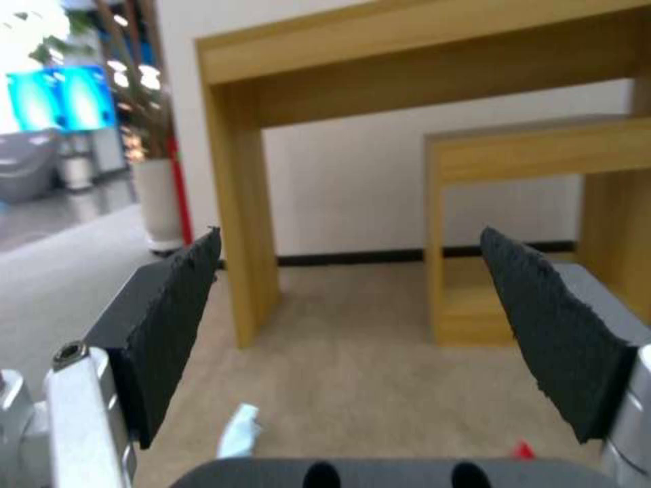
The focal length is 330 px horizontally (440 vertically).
How much is the distance from the surface at (581, 160) to the surface at (382, 79), in meters?
They're about 0.6 m apart.
What depth does the camera see the surface at (178, 181) at, in meters?
1.9 m from the camera.
i need the depth for the surface at (382, 79)
[meters]
Looks like 1.2 m.
For this image, is the camera closer to the surface at (55, 253) or not, when compared with the surface at (581, 160)?
no
